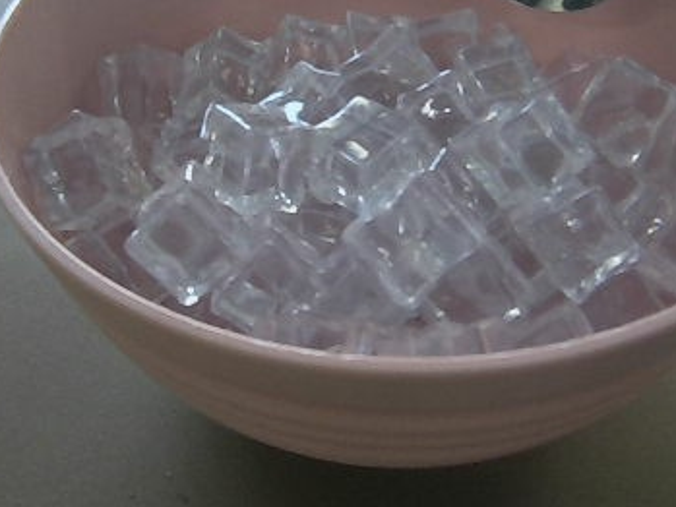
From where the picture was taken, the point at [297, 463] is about 10 inches away.
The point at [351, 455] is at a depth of 7 inches.
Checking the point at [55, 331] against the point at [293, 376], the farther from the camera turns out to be the point at [55, 331].
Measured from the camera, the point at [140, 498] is 10 inches away.
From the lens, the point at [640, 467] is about 10 inches away.
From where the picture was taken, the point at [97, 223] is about 8 inches away.
